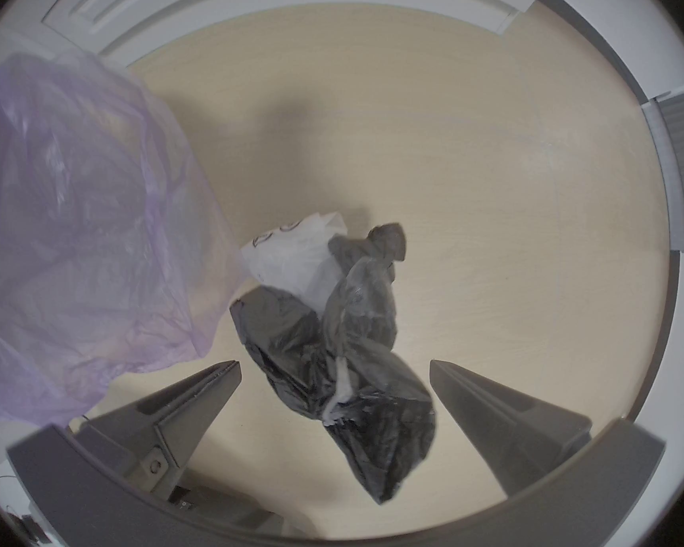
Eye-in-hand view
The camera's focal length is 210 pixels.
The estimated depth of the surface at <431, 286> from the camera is 0.23 m.
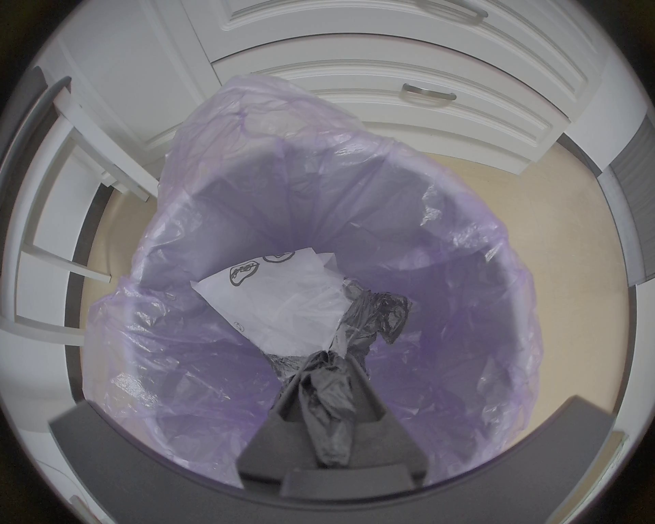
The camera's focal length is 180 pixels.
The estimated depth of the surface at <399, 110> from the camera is 0.28 m.
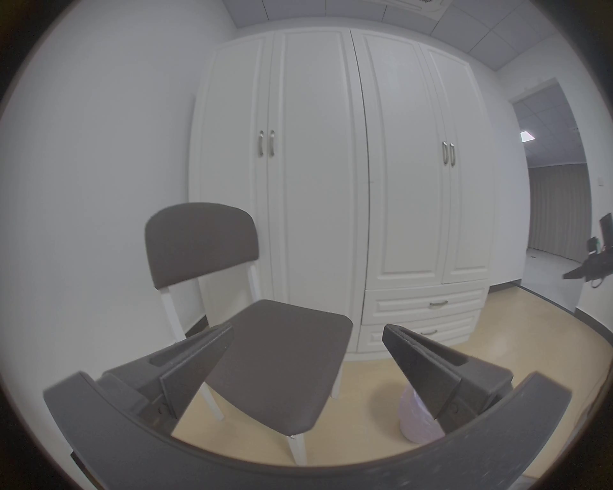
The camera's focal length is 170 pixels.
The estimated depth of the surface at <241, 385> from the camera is 0.26 m.
